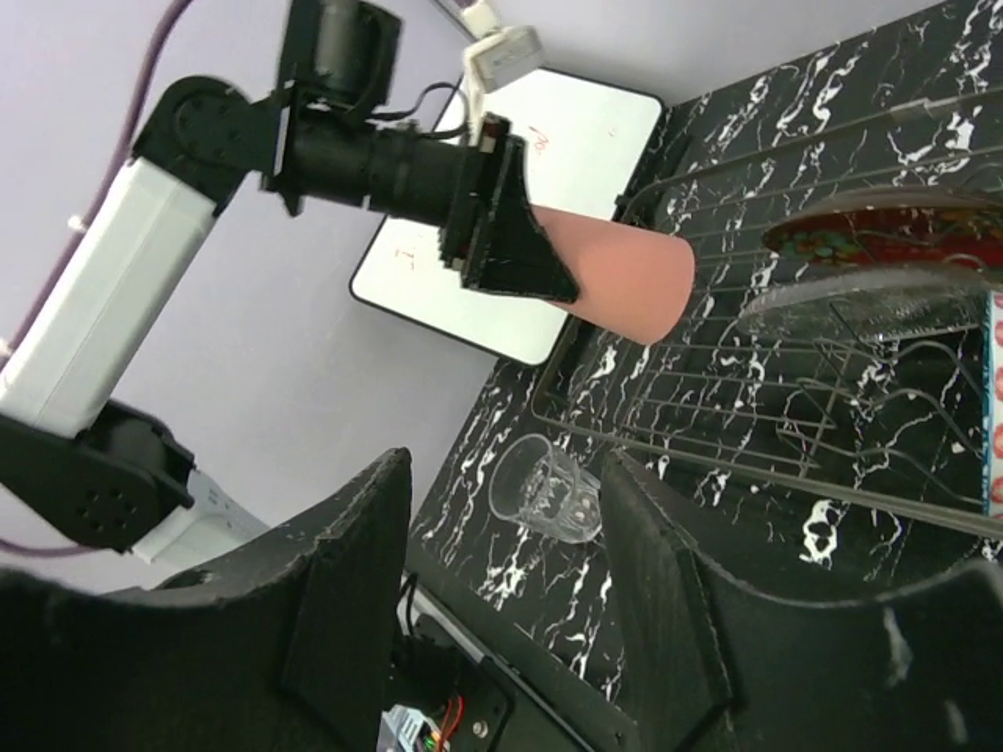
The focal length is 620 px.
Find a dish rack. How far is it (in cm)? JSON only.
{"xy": [872, 423], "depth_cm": 42.8}
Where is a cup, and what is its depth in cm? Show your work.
Location: (541, 492)
Edges: (535, 529), (563, 453)
Size in the image = √((563 - 535)² + (529 - 453)²) = 81 px
Actual size ≈ 7.7 cm
Distance = focal length · actual size / size in the image = 620 · 7.7 / 81 = 58.9 cm
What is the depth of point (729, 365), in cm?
55.3
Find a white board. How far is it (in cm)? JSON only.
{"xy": [586, 129], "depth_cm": 83.0}
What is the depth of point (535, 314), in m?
0.77
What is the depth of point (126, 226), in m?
0.36
